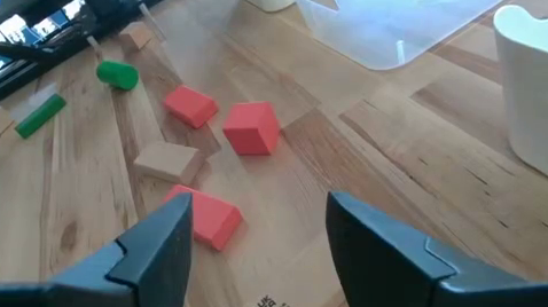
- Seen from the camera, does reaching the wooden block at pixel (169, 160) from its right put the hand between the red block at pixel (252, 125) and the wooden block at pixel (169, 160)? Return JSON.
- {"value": "yes"}
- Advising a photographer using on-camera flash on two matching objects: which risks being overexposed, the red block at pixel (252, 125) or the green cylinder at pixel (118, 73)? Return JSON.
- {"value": "the red block"}
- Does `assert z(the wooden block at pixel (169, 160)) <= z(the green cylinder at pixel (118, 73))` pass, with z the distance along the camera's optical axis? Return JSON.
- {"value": "yes"}
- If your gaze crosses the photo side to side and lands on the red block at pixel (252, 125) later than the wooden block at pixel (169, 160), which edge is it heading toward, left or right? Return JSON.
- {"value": "right"}
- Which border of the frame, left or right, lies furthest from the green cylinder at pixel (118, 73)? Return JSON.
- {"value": "right"}
